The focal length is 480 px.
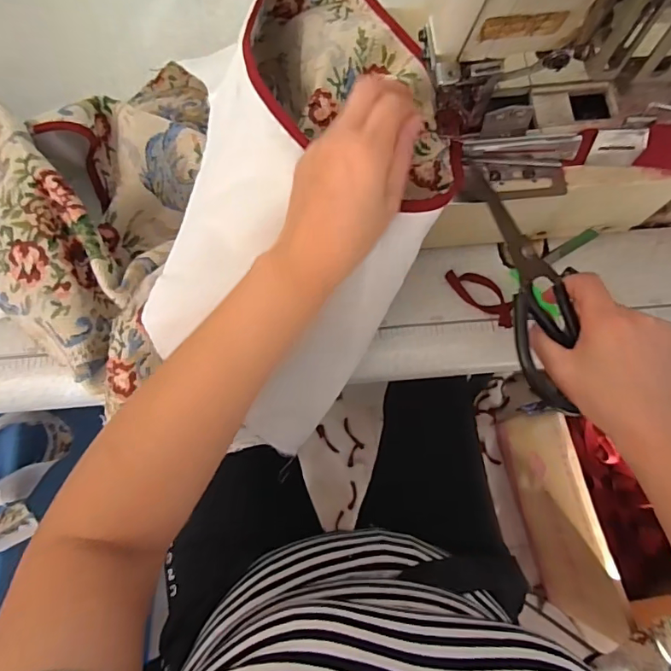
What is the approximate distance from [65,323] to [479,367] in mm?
348

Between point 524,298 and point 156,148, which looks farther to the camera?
point 156,148

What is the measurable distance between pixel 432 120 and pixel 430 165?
46mm

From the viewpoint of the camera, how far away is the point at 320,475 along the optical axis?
1103 millimetres

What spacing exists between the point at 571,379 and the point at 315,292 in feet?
0.612

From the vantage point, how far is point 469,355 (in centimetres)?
43.7

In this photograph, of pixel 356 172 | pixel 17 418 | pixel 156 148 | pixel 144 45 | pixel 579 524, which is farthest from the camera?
pixel 579 524

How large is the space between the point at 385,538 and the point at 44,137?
0.466m

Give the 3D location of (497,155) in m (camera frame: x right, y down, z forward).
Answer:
(0.122, -0.136, 0.361)

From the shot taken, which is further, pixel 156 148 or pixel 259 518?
pixel 259 518

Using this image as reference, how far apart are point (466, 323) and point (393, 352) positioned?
0.071 metres

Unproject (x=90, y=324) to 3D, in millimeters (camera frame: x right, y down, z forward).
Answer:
(-193, -9, 379)

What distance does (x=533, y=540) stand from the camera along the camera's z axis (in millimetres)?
1023

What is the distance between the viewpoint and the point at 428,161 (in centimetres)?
35.1

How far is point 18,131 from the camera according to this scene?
0.372 meters

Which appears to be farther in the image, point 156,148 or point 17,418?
point 17,418

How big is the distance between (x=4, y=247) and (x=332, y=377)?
27.1 cm

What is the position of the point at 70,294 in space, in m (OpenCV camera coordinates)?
(-0.205, -0.033, 0.371)

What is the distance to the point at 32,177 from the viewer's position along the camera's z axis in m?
0.360

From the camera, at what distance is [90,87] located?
1.547ft

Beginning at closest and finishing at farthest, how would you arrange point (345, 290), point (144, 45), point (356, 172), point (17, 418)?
point (356, 172) < point (345, 290) < point (144, 45) < point (17, 418)

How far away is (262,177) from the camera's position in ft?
1.087

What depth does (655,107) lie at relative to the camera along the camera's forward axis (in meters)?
0.324
